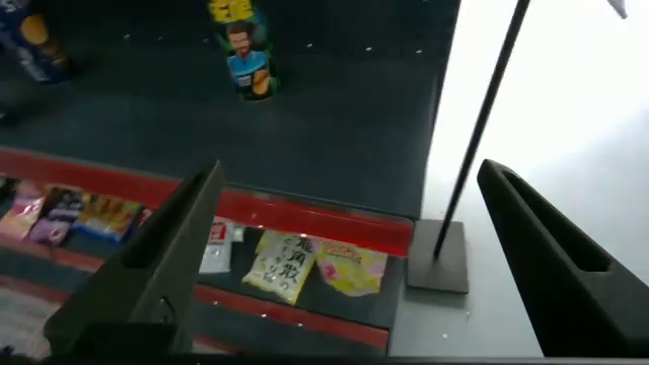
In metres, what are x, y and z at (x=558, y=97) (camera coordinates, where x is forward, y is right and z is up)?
(1.510, 1.038, 0.390)

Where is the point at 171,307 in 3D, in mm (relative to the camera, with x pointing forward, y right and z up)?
(85, -39, -31)

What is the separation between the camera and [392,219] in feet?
1.14

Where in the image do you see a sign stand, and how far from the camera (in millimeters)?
[438, 259], 1250 millimeters

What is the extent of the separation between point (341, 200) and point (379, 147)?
0.09m

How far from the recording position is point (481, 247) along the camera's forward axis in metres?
1.27

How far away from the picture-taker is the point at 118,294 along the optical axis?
0.07m

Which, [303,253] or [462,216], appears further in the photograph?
[462,216]

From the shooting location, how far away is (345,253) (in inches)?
25.19

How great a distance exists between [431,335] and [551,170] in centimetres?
82.7

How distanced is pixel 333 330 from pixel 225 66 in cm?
55.9

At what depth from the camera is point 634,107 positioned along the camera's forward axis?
1462 mm

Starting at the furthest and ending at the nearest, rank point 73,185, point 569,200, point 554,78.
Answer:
point 554,78 > point 569,200 > point 73,185

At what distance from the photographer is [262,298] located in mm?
733

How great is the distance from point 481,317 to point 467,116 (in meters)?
0.85

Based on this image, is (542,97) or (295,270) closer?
(295,270)

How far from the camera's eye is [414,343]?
1.13 m

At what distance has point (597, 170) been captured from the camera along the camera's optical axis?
1343 millimetres
